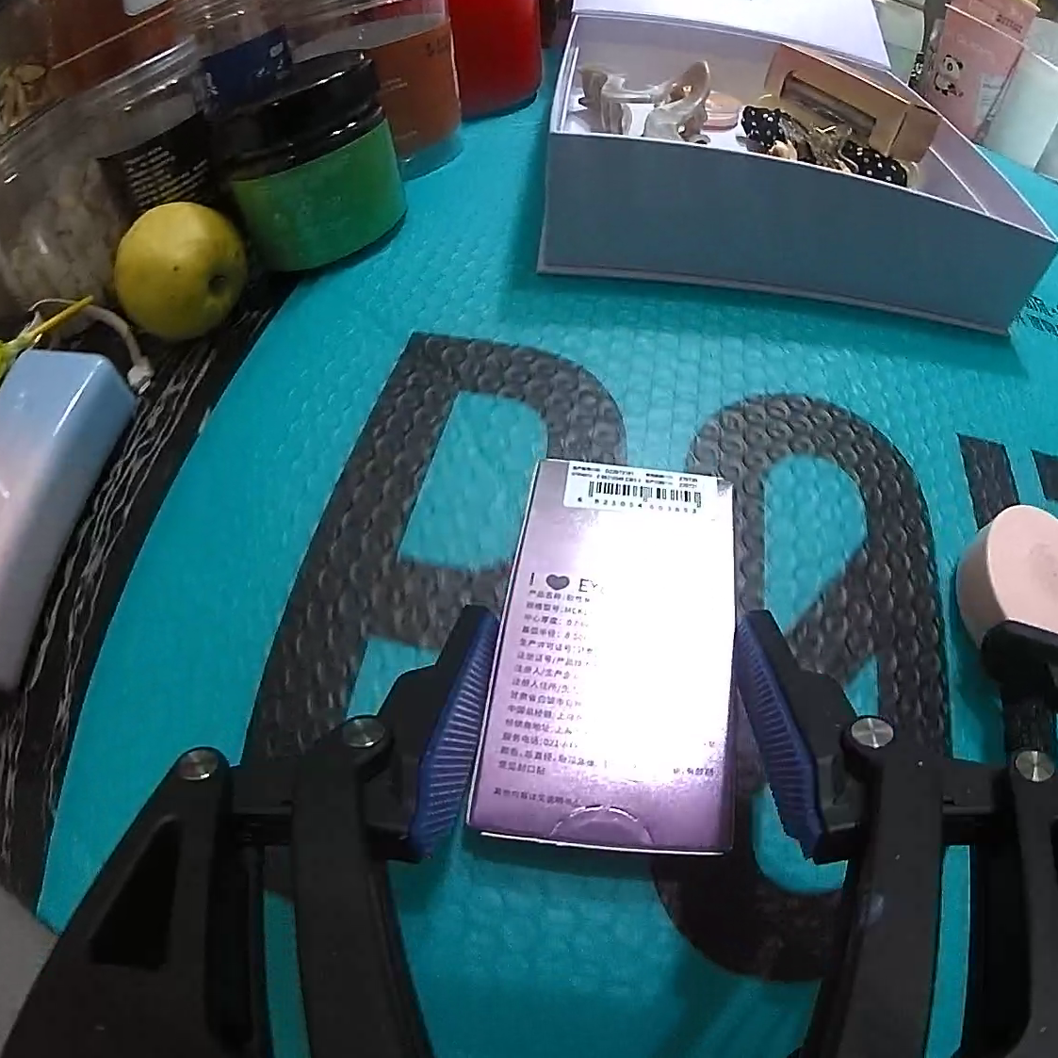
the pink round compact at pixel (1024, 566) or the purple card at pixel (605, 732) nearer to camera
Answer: purple card
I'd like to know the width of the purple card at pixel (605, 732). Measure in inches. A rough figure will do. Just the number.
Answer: 2
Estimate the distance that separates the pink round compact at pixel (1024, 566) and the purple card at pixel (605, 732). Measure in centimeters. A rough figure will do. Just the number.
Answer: 12
